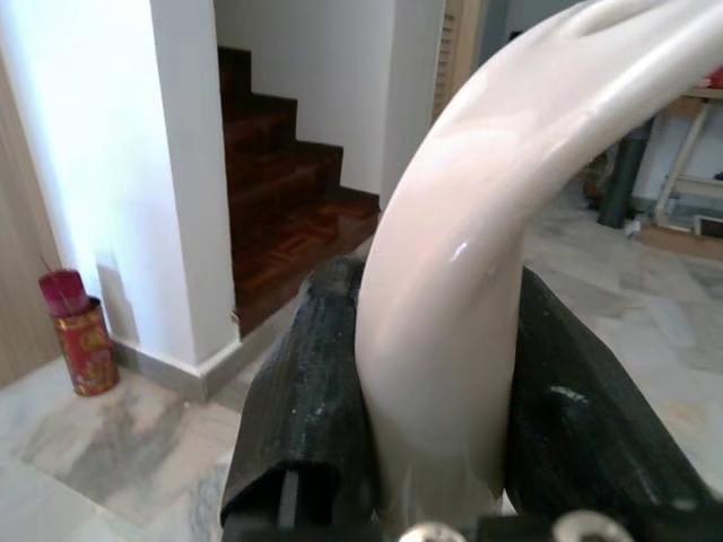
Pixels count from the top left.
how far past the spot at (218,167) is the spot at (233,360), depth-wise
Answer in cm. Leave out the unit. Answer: 18.3
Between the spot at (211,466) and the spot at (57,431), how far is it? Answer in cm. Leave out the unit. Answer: 35.2
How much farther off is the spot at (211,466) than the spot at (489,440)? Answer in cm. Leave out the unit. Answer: 85.7
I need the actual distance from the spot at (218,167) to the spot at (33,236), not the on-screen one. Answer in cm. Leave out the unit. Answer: 49.4
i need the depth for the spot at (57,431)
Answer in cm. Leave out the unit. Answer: 96.1
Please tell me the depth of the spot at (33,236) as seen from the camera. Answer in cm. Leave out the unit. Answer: 104.0
